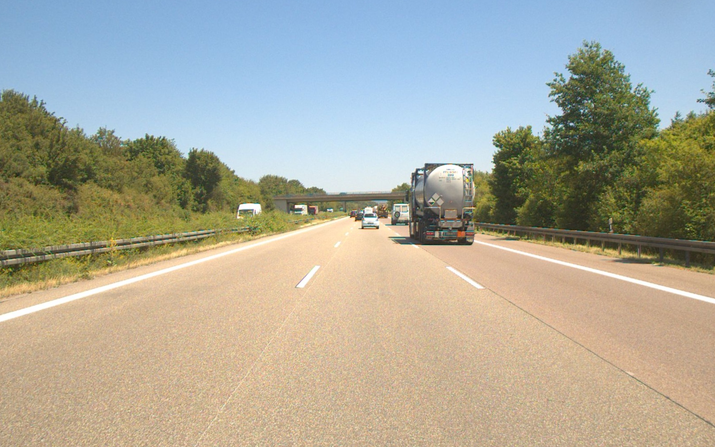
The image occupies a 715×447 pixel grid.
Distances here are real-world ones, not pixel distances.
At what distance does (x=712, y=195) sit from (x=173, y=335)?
86.2 ft

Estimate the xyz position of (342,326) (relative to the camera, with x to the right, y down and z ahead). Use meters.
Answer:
(-0.21, 1.33, 9.80)

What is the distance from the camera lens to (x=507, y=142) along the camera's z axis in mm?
62407

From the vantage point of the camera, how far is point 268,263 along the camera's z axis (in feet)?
72.2

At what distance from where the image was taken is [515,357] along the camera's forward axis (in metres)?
7.74

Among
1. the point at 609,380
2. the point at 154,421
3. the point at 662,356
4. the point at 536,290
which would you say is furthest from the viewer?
the point at 536,290

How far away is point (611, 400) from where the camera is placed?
587 cm

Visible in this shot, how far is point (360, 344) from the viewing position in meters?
8.33

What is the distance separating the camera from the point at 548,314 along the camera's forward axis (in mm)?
10881

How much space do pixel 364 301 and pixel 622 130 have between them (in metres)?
31.7

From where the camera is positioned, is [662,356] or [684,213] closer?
[662,356]

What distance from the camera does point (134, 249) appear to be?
78.2ft

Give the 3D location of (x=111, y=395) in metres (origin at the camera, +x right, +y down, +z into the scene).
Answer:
(-2.05, 1.37, 6.07)

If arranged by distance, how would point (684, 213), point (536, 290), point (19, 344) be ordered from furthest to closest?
1. point (684, 213)
2. point (536, 290)
3. point (19, 344)

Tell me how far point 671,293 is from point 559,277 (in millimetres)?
3649

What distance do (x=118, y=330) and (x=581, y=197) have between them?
40.0 m

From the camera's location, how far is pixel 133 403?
5.79 metres

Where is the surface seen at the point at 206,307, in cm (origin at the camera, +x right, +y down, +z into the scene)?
(-243, 129, 1167)

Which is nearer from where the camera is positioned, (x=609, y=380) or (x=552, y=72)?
(x=609, y=380)

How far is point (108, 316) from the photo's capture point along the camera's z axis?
35.2ft

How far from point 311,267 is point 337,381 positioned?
529 inches

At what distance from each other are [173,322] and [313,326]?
2.07 meters
